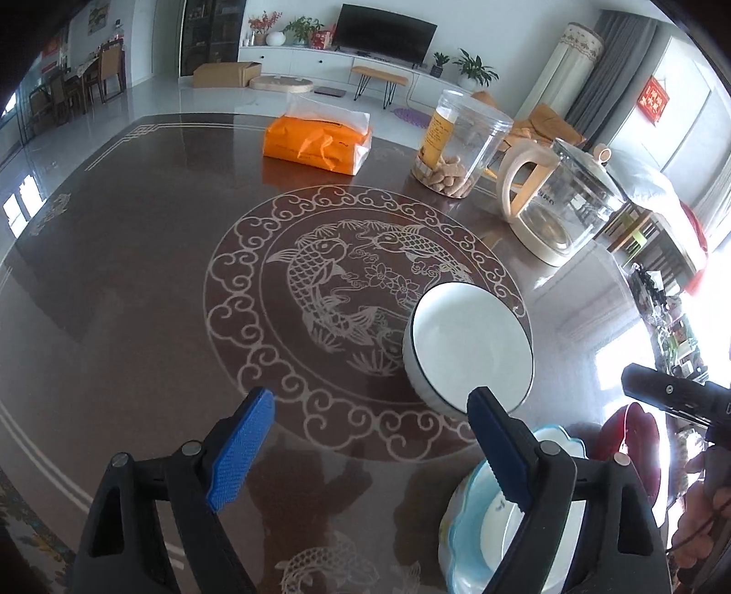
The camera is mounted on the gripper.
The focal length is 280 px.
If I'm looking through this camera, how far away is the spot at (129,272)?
20.8 centimeters
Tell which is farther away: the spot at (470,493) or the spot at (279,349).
the spot at (279,349)
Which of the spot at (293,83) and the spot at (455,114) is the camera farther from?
the spot at (293,83)
